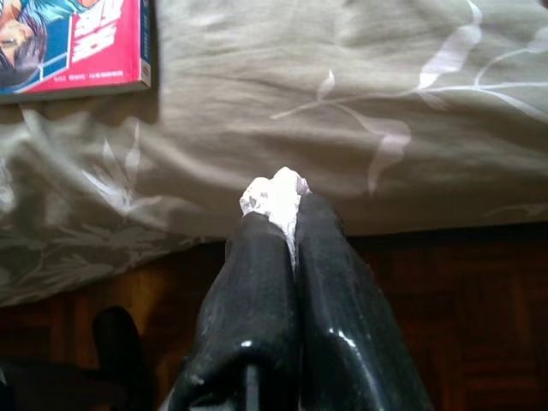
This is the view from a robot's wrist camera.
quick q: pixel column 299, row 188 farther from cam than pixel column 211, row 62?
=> no
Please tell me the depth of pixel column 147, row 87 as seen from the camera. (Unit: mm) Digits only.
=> 253
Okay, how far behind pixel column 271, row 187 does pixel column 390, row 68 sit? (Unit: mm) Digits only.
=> 142
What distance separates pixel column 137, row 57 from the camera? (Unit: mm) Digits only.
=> 248
